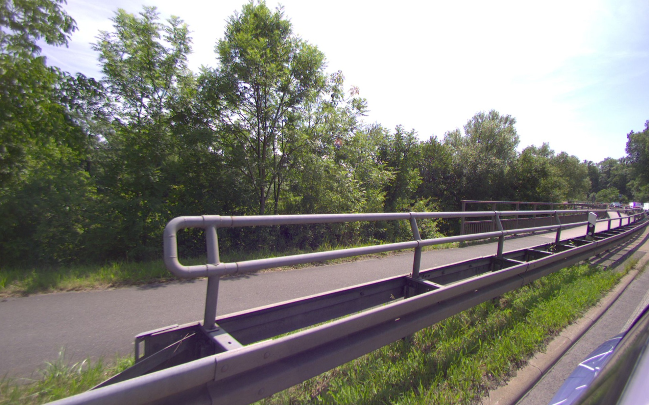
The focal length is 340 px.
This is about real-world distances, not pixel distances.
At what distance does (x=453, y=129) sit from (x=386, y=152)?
119ft

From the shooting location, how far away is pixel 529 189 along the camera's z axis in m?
35.7

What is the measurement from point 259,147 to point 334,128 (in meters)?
2.04

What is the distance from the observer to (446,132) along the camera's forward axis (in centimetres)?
4594

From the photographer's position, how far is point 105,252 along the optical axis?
6183 mm

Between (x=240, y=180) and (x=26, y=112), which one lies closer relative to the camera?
(x=26, y=112)

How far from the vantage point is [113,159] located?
19.3ft

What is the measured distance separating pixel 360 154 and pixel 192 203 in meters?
6.22

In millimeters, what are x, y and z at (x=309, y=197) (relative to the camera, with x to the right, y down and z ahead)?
(-284, -34, 8609)

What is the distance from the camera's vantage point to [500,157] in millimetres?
41120

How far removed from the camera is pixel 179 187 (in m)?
7.69

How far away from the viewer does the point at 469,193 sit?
38.7 metres

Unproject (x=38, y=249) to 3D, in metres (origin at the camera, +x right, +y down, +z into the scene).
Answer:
(-5.38, 0.93, 6.41)

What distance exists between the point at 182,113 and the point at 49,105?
2.24 meters

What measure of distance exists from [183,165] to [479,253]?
7302mm

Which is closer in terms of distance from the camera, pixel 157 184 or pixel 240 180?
pixel 157 184

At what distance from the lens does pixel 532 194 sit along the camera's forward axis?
1400 inches

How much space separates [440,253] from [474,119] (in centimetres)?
4235

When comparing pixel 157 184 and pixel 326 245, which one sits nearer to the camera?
pixel 157 184

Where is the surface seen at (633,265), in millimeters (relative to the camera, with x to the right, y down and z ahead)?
(6616, 1353, 7090)

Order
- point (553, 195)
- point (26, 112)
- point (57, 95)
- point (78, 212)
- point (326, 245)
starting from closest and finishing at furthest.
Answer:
1. point (26, 112)
2. point (57, 95)
3. point (78, 212)
4. point (326, 245)
5. point (553, 195)

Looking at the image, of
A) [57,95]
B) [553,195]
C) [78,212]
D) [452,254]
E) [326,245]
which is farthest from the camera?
[553,195]

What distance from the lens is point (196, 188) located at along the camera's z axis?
7.43 metres
